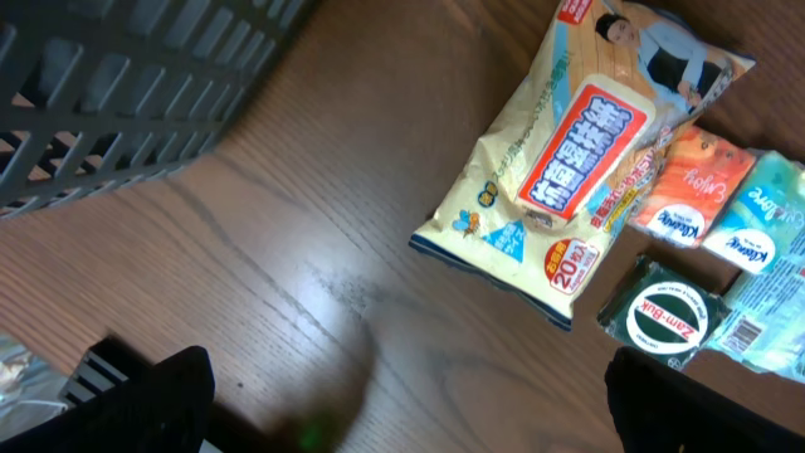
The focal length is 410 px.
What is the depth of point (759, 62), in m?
0.280
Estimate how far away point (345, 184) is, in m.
0.319
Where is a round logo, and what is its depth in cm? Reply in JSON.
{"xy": [666, 316], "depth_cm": 28.9}
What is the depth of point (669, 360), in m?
0.295
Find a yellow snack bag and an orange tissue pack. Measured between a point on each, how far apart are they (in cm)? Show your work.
Yellow snack bag: at (572, 165), depth ≈ 26.6 cm
Orange tissue pack: at (686, 189), depth ≈ 26.8 cm
Offset across the image ≈ 7.8 cm
Depth offset = 26.8 - 26.6 = 0.2 cm
Straight-line distance = sqrt(offset across the image^2 + depth offset^2) = sqrt(7.8^2 + 0.2^2) = 7.8 cm
